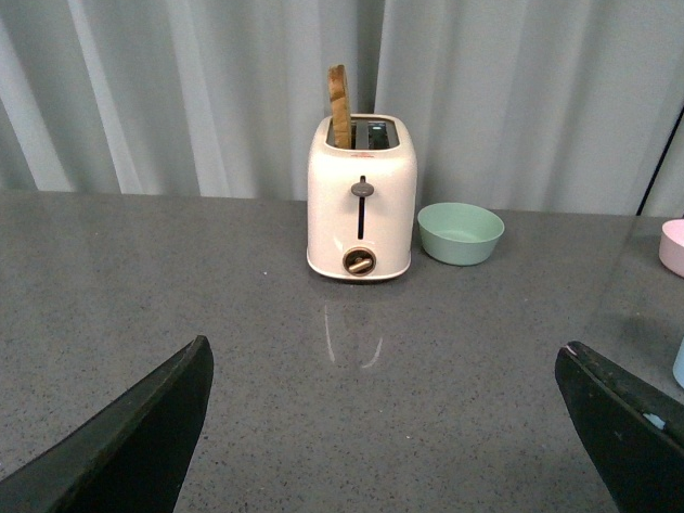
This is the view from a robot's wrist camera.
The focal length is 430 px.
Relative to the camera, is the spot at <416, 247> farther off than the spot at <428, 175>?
No
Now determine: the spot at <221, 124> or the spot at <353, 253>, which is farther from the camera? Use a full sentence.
Comparing how far the spot at <221, 124> and the spot at <353, 253> are from the camera, the farther is the spot at <221, 124>.
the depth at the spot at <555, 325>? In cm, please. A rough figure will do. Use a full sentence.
The spot at <555, 325> sits 49 centimetres from the camera.
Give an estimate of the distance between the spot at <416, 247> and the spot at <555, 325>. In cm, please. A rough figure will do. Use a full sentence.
The vector from the spot at <416, 247> to the spot at <555, 325> has a length of 22 centimetres.
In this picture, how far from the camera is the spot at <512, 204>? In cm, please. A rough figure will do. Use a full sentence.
The depth of the spot at <512, 204> is 76 centimetres.
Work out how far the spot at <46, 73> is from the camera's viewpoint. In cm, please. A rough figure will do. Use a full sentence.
From the lens, the spot at <46, 73> is about 68 centimetres away.
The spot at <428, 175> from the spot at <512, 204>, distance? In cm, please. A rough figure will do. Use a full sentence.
The 3D distance between the spot at <428, 175> and the spot at <512, 204> comes to 16 centimetres.
